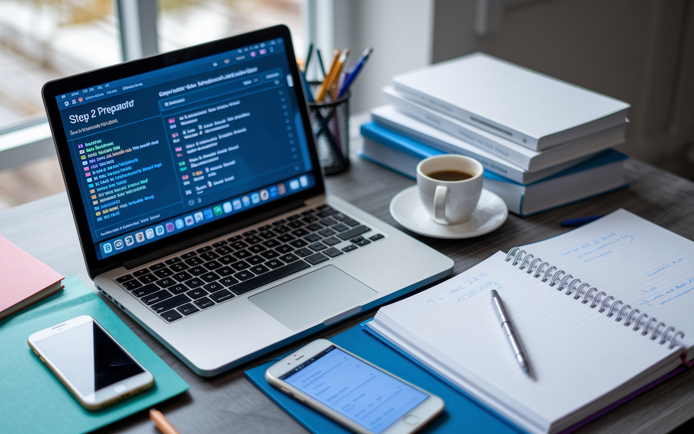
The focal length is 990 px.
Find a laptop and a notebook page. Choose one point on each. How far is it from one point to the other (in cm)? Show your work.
Laptop: at (220, 203), depth ~ 90.1 cm
Notebook page: at (543, 331), depth ~ 76.7 cm
Offset across the image ~ 28.6 cm
Depth offset = 90.1 - 76.7 = 13.4 cm
Straight-line distance = sqrt(offset across the image**2 + depth offset**2) = sqrt(28.6**2 + 13.4**2) = 31.6 cm
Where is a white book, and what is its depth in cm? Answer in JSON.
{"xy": [503, 144], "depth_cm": 95.8}
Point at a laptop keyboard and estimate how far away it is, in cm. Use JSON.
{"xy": [244, 261], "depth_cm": 86.6}
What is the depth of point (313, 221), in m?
0.925
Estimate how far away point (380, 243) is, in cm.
89.5
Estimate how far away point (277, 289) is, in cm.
83.0
